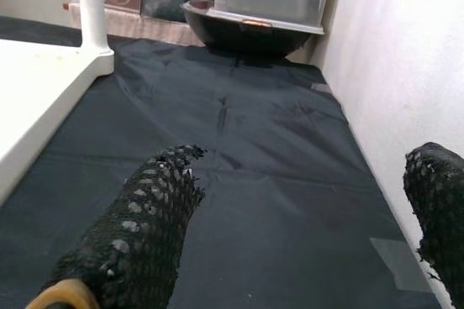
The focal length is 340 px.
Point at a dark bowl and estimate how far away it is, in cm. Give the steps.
Location: (244, 38)
Edges: (185, 15), (292, 51)
Apparent span = √((292 - 185)² + (51 - 15)²) = 113 px
True span ≈ 29.2 cm
Distance from the camera = focal length × true span / apparent span = 340 × 29.2 / 113 = 87.9 cm
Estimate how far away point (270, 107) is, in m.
0.557
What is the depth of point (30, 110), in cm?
37.8
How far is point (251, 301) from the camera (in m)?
0.230
